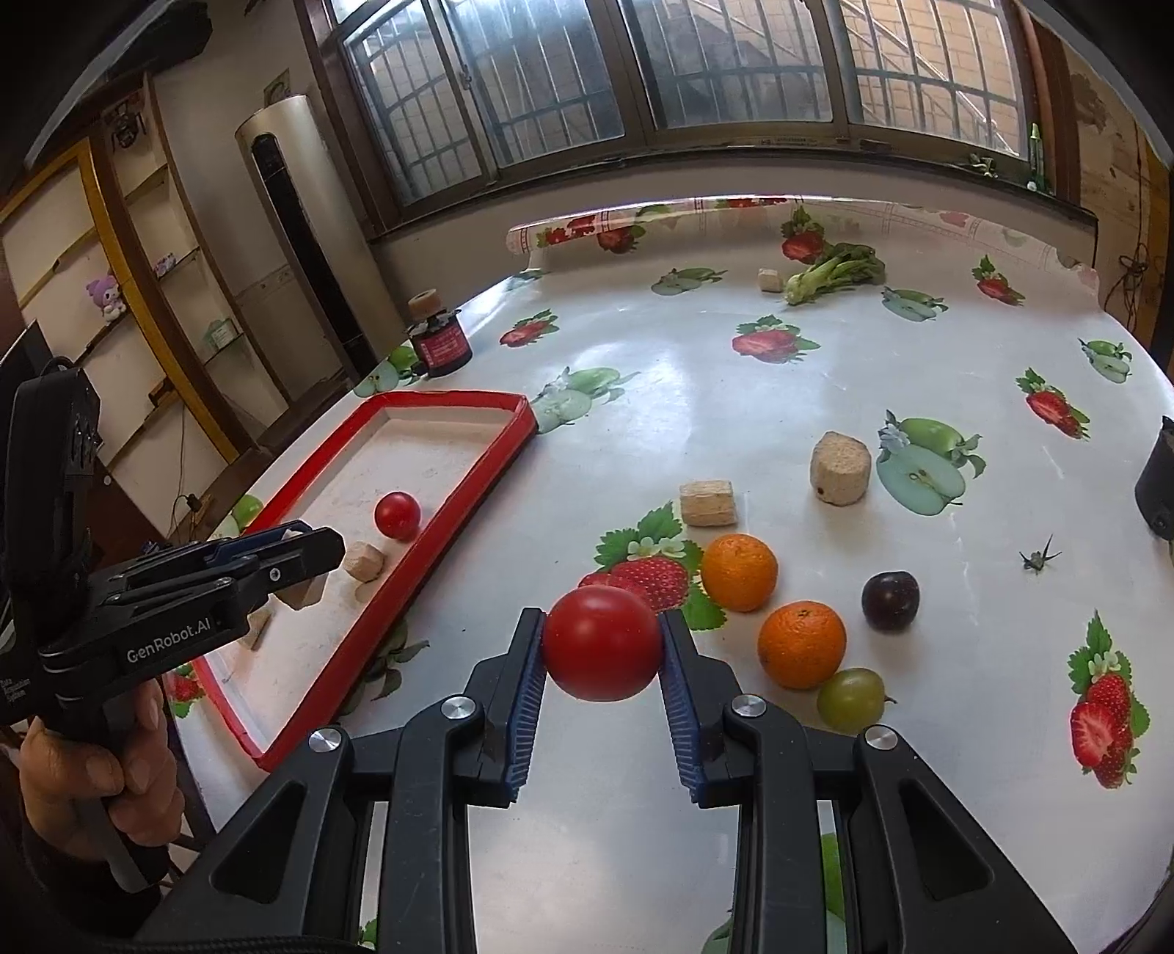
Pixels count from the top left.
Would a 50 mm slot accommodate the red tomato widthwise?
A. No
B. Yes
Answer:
B. Yes
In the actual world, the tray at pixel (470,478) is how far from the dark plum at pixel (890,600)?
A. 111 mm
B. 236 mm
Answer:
B. 236 mm
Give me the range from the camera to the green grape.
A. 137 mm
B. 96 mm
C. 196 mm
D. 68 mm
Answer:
A. 137 mm
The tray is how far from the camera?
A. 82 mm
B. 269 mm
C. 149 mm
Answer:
B. 269 mm
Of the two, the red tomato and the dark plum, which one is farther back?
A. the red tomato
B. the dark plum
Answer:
B. the dark plum
